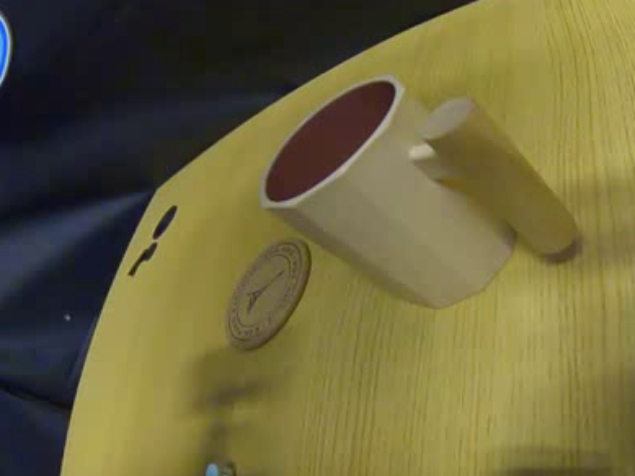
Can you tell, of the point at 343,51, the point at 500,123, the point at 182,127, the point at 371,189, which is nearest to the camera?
the point at 371,189

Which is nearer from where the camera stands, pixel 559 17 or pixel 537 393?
pixel 537 393

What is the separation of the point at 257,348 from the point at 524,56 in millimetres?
305

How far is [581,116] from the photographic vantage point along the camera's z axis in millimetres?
269

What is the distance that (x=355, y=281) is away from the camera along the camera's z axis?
12.42 inches

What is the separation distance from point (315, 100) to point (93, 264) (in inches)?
23.54

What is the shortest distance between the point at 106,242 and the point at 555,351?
2.997ft

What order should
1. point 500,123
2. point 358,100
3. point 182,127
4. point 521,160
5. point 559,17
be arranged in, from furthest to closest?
point 182,127, point 559,17, point 500,123, point 358,100, point 521,160

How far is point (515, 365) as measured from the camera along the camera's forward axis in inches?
7.70

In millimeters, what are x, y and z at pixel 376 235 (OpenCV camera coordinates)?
(24, -1, 213)

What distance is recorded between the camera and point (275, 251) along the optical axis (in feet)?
1.351

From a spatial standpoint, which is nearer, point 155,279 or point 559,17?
point 559,17

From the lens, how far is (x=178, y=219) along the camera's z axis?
27.81 inches

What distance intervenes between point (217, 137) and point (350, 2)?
326 mm

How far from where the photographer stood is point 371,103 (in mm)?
243

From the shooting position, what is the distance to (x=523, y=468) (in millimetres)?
164

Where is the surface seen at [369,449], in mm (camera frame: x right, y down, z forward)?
(21, 111, 228)

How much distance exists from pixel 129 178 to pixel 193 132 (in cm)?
17.2

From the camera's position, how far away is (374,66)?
0.549 meters

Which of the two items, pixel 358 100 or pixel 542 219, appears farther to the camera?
pixel 358 100

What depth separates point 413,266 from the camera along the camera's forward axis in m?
0.225

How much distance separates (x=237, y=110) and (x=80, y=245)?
432 millimetres

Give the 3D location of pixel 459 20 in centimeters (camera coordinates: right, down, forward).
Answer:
(11.8, -26.4, 49.6)
